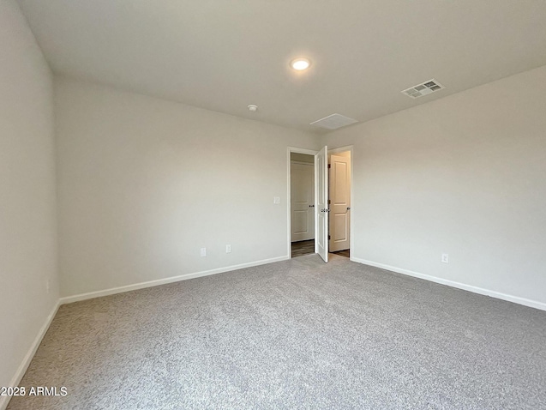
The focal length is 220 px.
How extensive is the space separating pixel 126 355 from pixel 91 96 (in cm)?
267

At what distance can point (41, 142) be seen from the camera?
196cm

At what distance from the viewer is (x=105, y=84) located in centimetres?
256

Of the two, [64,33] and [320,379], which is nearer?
[320,379]

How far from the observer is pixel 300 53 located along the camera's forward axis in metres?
2.02

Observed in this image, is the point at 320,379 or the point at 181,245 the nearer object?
the point at 320,379

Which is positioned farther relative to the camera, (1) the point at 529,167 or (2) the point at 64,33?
(1) the point at 529,167

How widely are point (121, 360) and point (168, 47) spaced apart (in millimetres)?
2482

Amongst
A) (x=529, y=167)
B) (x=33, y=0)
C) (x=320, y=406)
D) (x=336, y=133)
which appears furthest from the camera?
(x=336, y=133)

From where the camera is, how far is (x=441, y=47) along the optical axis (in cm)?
194

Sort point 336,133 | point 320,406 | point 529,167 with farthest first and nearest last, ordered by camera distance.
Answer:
point 336,133
point 529,167
point 320,406

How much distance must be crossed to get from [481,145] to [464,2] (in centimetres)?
174

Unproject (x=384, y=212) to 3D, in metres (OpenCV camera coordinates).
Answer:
(1.80, 0.12, 3.64)

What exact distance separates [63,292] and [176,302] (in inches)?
47.8

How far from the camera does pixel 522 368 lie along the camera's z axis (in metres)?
1.47

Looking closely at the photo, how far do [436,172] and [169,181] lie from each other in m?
3.59

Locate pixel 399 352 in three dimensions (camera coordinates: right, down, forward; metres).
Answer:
(0.92, 1.07, 1.62)

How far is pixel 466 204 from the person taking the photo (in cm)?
275

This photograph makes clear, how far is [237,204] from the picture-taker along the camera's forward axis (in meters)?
3.63

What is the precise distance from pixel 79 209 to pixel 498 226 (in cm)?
470

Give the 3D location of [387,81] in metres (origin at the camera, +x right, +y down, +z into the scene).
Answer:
(1.28, -1.38, 2.51)

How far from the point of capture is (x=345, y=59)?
2.11 meters

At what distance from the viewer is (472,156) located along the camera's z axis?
2694 mm
